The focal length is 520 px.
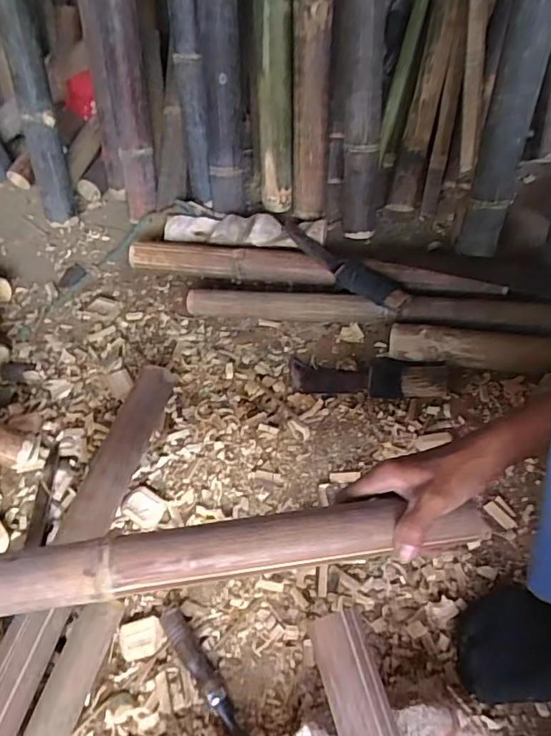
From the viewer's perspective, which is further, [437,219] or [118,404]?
[437,219]

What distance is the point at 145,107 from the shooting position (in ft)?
3.111

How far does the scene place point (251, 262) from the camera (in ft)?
2.905

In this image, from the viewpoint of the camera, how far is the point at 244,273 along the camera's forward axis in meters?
0.897

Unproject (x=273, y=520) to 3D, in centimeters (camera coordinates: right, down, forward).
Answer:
(-0.2, 14.1, 47.2)

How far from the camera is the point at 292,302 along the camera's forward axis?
2.710 ft

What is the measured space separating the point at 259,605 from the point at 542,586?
12.31 inches

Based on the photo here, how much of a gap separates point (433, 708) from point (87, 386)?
25.07 inches

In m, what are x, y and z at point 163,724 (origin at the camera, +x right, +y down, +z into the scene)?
(-0.118, 0.374, 0.529)

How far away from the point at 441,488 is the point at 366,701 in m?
0.194

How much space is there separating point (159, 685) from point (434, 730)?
0.286 m

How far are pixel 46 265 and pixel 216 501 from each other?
62.5 cm

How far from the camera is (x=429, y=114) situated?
96.5 centimetres

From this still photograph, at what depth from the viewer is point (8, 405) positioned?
80.5 centimetres

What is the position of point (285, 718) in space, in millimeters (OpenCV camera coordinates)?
(11, 365, 524)

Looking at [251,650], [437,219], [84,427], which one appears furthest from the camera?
[437,219]

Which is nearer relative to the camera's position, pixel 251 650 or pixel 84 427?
pixel 251 650

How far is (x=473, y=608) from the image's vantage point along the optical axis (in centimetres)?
56.0

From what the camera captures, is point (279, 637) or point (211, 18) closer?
point (279, 637)

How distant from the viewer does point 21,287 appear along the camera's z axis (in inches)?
38.88

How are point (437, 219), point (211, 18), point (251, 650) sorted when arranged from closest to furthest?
point (251, 650)
point (211, 18)
point (437, 219)

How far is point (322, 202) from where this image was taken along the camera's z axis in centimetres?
95.6

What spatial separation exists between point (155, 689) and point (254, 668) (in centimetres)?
10.8
